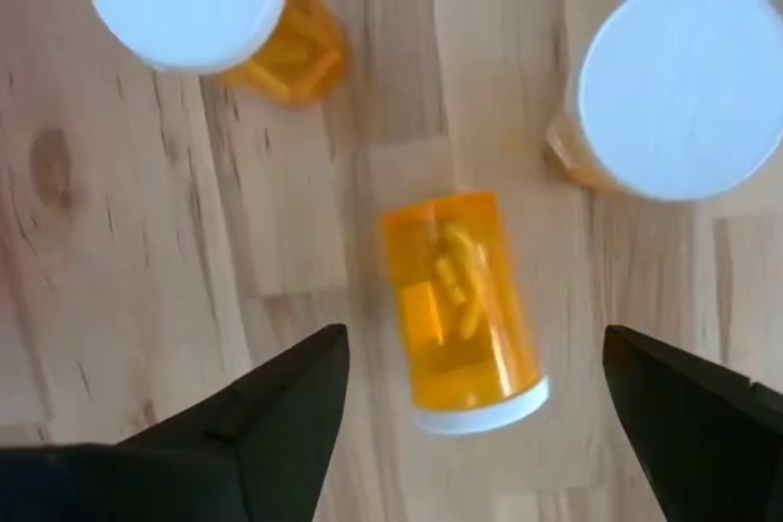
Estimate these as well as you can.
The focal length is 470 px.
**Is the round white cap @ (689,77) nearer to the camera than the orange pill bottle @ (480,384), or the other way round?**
the round white cap

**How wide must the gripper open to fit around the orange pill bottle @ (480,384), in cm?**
approximately 3.6 cm

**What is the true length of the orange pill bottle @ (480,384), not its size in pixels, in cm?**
approximately 6.7 cm

